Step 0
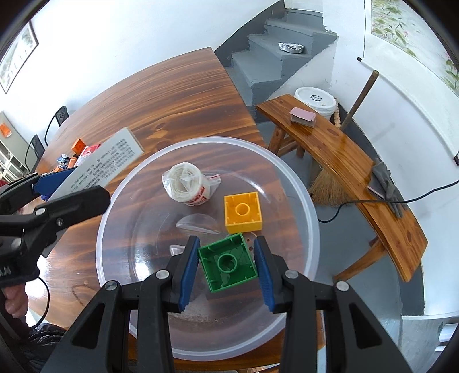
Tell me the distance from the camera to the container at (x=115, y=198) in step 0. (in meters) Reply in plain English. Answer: The distance between the lens and the container at (x=115, y=198) in step 0 is 0.180 metres.
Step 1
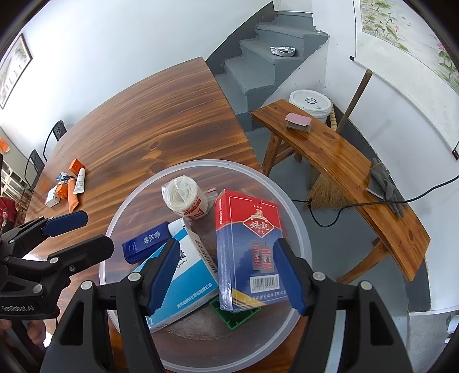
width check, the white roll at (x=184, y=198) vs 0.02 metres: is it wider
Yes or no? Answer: Yes
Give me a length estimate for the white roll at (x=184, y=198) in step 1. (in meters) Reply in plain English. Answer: The true length of the white roll at (x=184, y=198) in step 1, not its pixel size, is 0.055 metres.
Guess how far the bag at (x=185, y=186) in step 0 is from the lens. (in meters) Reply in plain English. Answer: The bag at (x=185, y=186) in step 0 lies at roughly 0.163 metres from the camera.
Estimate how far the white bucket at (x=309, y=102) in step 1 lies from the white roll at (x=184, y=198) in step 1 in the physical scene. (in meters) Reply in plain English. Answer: The white bucket at (x=309, y=102) in step 1 lies at a distance from the white roll at (x=184, y=198) in step 1 of about 1.145 metres.
